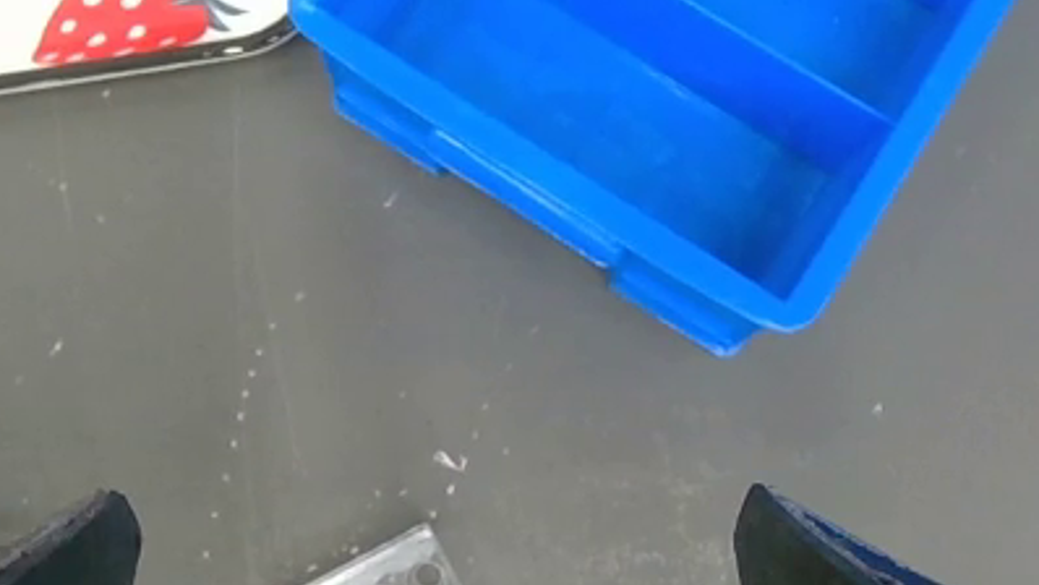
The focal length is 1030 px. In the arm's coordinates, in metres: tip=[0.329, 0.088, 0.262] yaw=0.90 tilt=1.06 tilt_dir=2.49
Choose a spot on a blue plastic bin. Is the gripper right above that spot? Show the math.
Blue plastic bin: at (620, 71)
Going straight down, the gripper lands at: (461, 547)
Gap right in the image ≈ 0.062 m
Gap up in the image ≈ 0.189 m
Image right, in the arm's axes = (cos(yaw), sin(yaw)) = (cos(0.90), sin(0.90)) = (0.622, 0.783)
Image up, in the arm's axes = (-sin(yaw), cos(yaw)) = (-0.783, 0.622)
Move = gap right * image right + gap up * image up = 0.062 * (0.622, 0.783) + 0.189 * (-0.783, 0.622) = (-0.109, 0.166) m
Target = tip + move = (0.329, 0.088) + (-0.109, 0.166) = (0.220, 0.254) m
Distance to move = sqrt((-0.109)^2 + 0.166^2) = 0.199 m
Lined up (within 0.02 m)? 0.199 >= 0.02, so no
